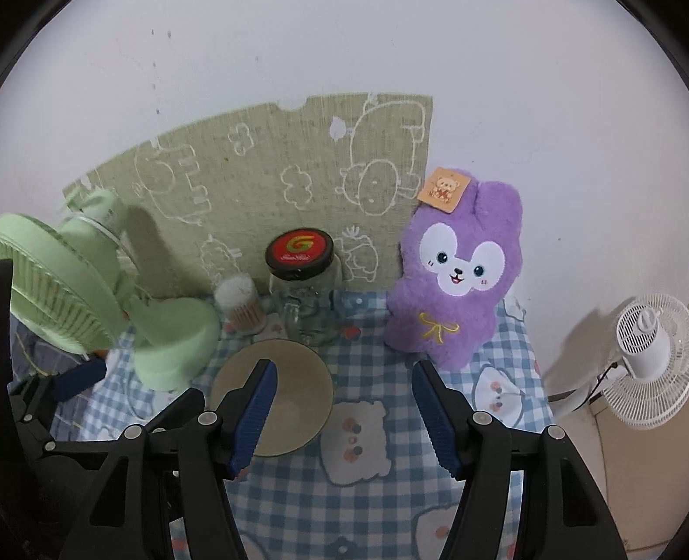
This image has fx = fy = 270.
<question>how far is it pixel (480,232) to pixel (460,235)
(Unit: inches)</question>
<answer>About 0.9 inches.</answer>
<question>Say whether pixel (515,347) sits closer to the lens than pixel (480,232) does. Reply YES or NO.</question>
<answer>NO.</answer>
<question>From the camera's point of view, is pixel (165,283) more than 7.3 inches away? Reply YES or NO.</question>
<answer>YES.</answer>
